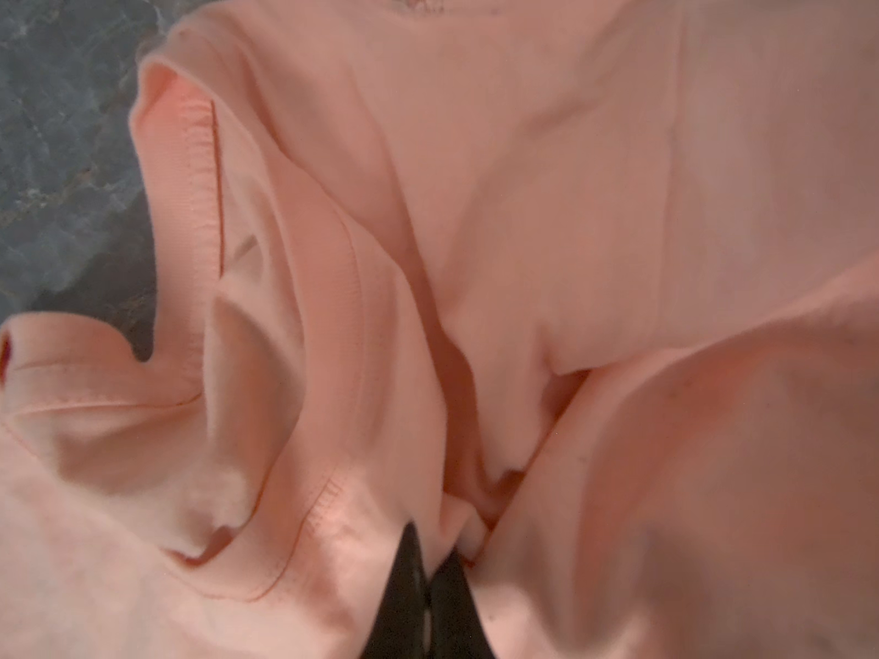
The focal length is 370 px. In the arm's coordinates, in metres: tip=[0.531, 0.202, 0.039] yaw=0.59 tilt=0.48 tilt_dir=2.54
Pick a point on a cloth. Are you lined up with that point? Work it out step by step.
Cloth: pixel (554, 199)
Where the gripper would land: (433, 514)
Gap right in the picture ≈ 0.033 m
Gap up in the picture ≈ 0.084 m
Picture right, in the arm's axes = (cos(yaw), sin(yaw)) = (cos(0.59), sin(0.59)) = (0.831, 0.556)
Picture up, in the arm's axes = (-sin(yaw), cos(yaw)) = (-0.556, 0.831)
Move = gap right * picture right + gap up * picture up = 0.033 * (0.831, 0.556) + 0.084 * (-0.556, 0.831) = (-0.019, 0.088) m
Target = tip + move = (0.531, 0.202) + (-0.019, 0.088) = (0.512, 0.290) m
Length of the move = sqrt((-0.019)^2 + 0.088^2) = 0.090 m
Lined up (within 0.02 m)? 0.090 >= 0.02, so no
